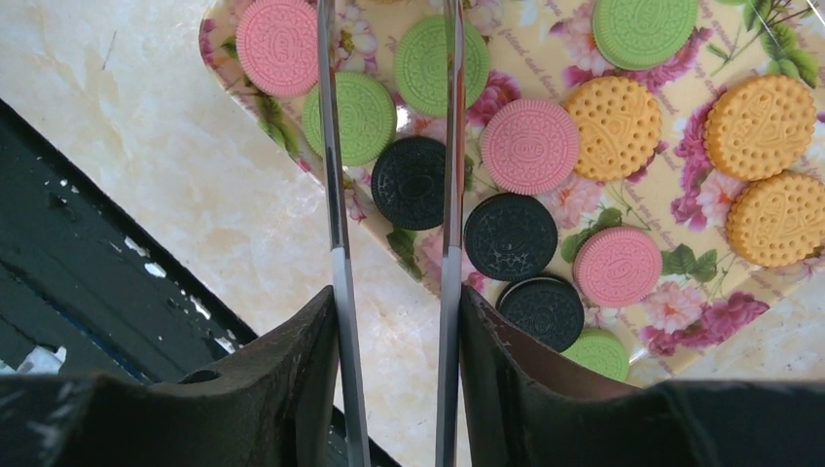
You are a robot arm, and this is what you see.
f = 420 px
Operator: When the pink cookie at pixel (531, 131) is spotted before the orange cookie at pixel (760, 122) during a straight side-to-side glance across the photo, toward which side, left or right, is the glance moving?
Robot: right
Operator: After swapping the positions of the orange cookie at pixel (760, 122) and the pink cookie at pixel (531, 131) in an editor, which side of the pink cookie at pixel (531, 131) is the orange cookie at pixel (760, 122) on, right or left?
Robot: left
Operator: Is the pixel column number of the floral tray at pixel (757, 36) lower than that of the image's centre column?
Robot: no
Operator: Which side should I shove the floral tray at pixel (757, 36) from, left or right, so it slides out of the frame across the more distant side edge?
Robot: right
